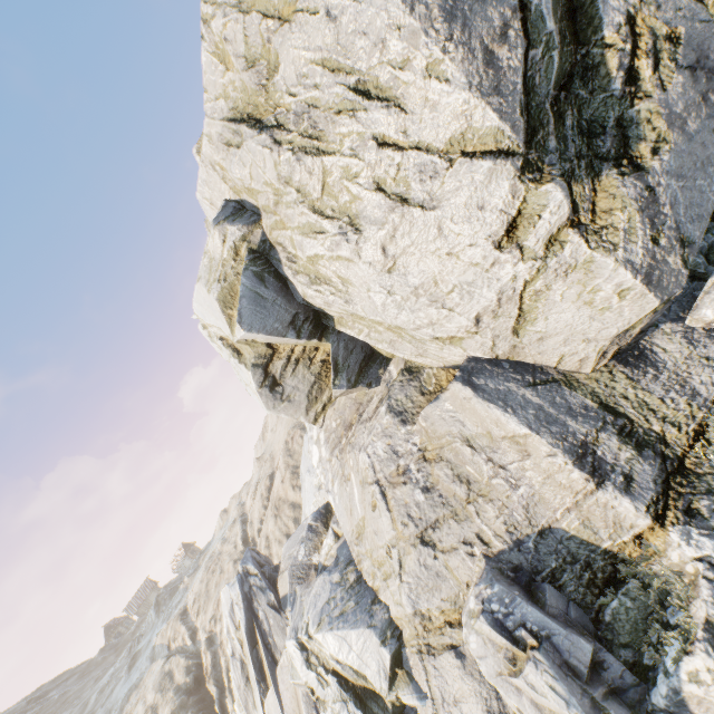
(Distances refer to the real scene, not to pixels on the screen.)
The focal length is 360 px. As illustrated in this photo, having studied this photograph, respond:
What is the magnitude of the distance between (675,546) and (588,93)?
9288mm

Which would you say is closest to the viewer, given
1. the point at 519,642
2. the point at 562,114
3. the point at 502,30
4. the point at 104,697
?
the point at 502,30

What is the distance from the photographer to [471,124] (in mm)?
6984

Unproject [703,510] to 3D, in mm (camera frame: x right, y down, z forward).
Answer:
(6868, 3041, 7078)

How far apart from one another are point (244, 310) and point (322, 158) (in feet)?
18.7

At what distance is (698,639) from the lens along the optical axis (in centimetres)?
645

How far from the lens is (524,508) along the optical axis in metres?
9.18

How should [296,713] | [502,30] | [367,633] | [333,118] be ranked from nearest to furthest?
1. [502,30]
2. [333,118]
3. [367,633]
4. [296,713]

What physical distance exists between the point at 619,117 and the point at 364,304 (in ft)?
23.2

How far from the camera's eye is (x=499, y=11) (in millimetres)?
6754

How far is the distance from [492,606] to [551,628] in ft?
3.91

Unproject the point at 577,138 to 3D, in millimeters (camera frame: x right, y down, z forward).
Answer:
(4467, -4422, 7238)

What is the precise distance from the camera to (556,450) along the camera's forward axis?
8.51 m

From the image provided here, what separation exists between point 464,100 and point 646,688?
12045 millimetres

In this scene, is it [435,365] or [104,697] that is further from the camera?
[104,697]

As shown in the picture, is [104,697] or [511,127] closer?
[511,127]

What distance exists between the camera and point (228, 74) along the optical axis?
10.6 m

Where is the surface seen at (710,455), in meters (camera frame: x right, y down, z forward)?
(7.38, 2.06, 7.46)

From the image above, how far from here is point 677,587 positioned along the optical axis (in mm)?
6992

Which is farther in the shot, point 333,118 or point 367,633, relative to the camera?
point 367,633

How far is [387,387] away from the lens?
13.2m

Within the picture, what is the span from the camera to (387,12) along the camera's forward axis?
7020 millimetres

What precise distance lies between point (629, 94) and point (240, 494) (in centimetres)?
6105
